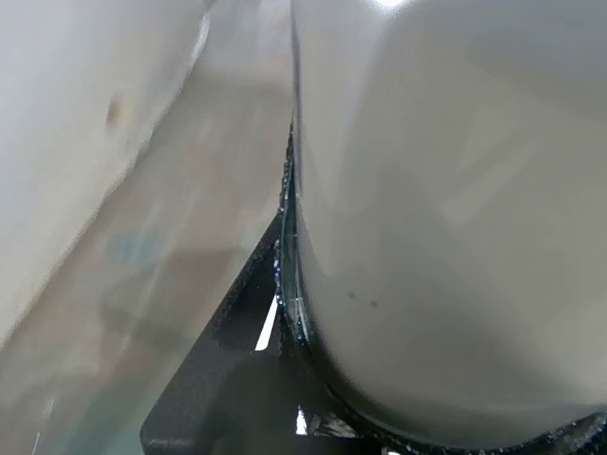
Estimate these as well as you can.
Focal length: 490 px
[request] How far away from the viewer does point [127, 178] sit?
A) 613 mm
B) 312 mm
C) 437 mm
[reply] B)
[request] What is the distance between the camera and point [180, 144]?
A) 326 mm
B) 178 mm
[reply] A)
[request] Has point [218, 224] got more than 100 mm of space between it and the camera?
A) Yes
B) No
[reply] A)
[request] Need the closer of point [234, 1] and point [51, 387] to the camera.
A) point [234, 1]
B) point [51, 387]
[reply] B)
